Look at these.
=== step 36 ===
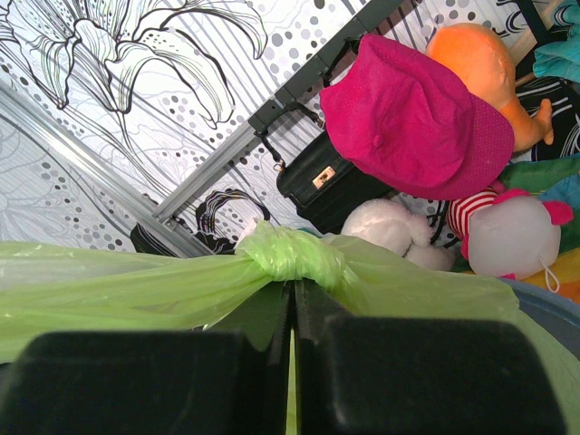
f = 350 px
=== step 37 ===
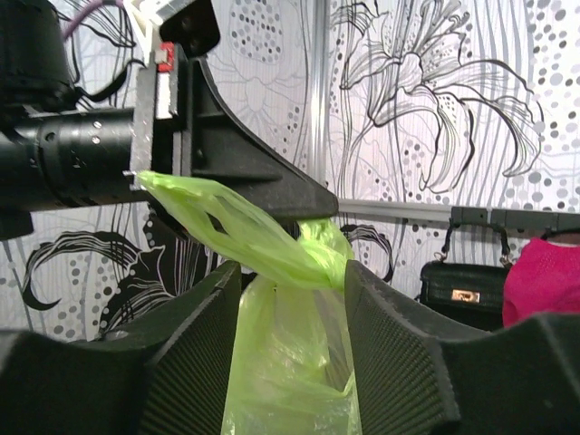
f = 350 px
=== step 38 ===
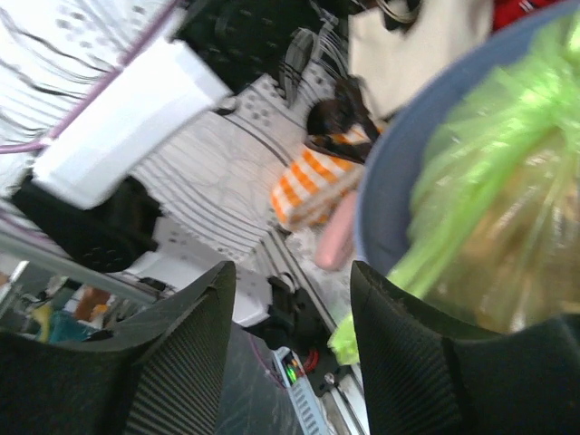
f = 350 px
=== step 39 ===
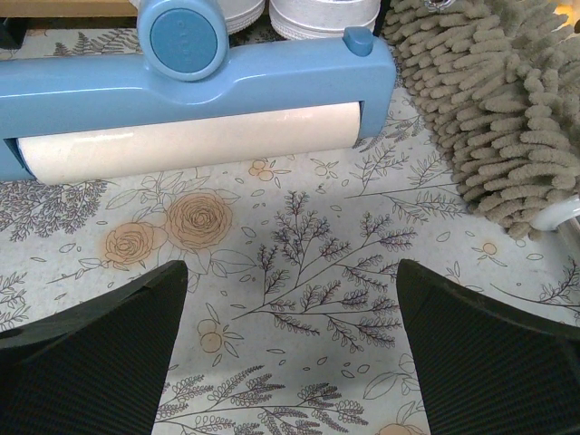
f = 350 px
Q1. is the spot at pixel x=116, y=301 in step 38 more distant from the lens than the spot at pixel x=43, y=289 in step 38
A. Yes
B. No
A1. A

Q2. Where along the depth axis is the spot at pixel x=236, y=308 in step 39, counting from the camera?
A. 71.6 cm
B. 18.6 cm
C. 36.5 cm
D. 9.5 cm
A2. B

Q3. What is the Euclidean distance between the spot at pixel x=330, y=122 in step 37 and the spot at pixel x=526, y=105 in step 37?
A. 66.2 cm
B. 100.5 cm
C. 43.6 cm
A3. C

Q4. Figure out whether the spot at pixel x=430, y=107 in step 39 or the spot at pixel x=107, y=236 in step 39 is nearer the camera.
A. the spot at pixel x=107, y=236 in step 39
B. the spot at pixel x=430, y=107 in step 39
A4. A

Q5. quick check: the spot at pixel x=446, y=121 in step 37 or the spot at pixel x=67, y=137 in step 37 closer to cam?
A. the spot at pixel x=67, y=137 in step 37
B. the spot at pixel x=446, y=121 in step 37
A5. A

